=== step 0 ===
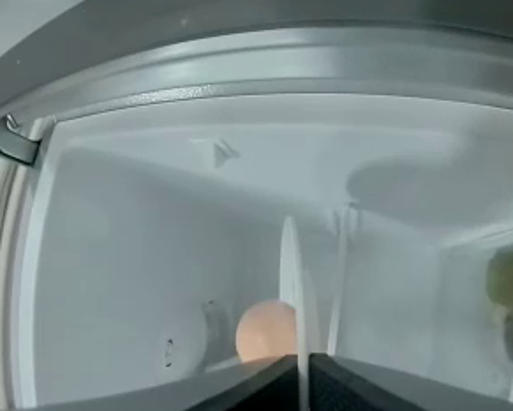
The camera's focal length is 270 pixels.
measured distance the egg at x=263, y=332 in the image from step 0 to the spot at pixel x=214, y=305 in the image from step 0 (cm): 32.2
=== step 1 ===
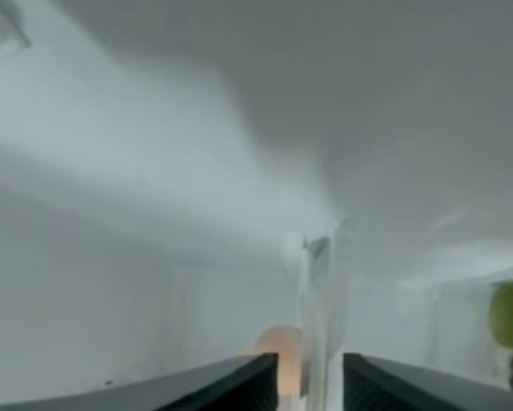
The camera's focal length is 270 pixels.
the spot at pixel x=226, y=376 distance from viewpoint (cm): 8.6
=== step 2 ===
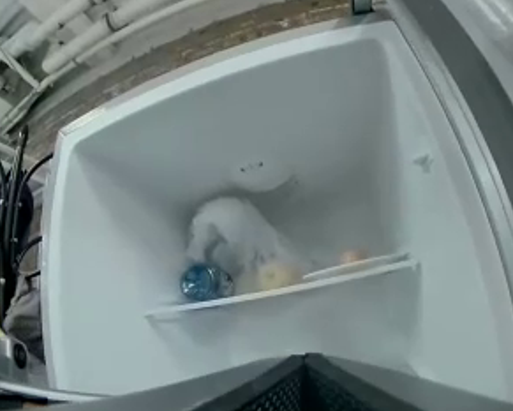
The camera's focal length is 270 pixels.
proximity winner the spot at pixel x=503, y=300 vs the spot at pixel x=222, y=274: spot at pixel x=503, y=300
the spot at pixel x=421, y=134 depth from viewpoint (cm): 21.0
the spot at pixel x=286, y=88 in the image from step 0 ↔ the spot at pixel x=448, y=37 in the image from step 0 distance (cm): 6.8
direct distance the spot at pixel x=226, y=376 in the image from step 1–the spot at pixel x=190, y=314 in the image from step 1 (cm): 31.6
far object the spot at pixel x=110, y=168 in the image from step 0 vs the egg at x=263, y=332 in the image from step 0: spot at pixel x=110, y=168 in the image from step 0
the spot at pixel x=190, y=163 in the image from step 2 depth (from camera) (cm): 42.1
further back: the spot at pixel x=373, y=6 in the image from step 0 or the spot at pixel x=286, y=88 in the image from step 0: spot at pixel x=286, y=88 in the image from step 0
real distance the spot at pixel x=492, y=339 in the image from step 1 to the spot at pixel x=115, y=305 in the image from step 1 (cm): 48.7
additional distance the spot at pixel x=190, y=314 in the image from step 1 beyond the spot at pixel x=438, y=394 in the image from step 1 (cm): 32.1
